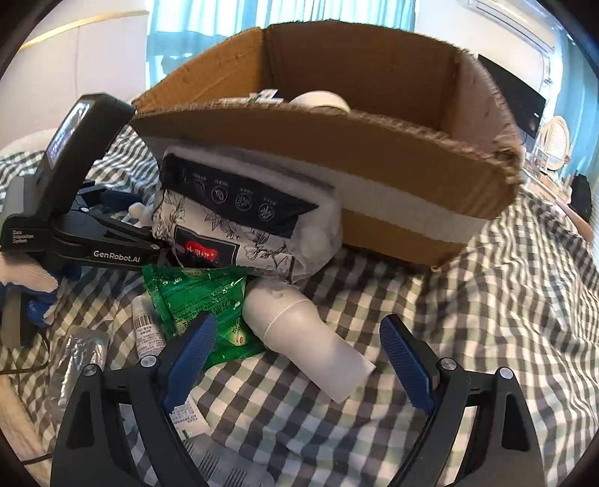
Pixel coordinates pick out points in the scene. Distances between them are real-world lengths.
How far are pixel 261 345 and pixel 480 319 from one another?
0.499ft

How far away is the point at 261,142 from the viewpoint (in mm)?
108

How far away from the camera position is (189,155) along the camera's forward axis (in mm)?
125

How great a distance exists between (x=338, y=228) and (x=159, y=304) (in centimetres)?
12.3

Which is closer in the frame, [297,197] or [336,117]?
[336,117]

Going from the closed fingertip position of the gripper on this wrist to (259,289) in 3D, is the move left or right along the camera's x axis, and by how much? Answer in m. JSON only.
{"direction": "left", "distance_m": 0.027}

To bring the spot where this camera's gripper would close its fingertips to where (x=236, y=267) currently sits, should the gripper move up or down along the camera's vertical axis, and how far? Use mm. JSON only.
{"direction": "up", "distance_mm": 27}

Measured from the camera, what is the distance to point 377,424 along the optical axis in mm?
103

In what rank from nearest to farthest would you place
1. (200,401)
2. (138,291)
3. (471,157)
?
1. (471,157)
2. (200,401)
3. (138,291)

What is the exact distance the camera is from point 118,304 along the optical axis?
0.525 ft

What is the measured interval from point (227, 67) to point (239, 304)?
0.846ft

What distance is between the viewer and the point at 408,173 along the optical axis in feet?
0.29

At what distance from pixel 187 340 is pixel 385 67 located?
0.32 m

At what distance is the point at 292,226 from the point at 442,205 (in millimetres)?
80

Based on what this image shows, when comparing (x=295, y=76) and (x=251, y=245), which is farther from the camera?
(x=295, y=76)

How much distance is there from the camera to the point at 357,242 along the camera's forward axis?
0.16 metres

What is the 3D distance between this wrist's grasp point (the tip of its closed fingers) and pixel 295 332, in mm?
13

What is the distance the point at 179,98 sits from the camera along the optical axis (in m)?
0.17

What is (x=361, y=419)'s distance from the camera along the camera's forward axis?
0.11 meters

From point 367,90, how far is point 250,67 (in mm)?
158

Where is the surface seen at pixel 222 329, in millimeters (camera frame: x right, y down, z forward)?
(-50, 50, 136)

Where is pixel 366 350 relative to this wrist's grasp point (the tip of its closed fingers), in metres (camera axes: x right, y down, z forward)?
(0.045, 0.033, 0.017)

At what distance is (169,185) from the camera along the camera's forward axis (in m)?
0.14

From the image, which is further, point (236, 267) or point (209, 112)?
point (236, 267)

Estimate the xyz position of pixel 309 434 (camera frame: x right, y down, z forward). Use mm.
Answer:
(6, 113, 109)

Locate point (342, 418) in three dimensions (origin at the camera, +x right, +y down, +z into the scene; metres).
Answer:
(0.027, 0.105, 0.116)

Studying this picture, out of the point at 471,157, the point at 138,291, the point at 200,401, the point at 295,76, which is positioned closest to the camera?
the point at 471,157
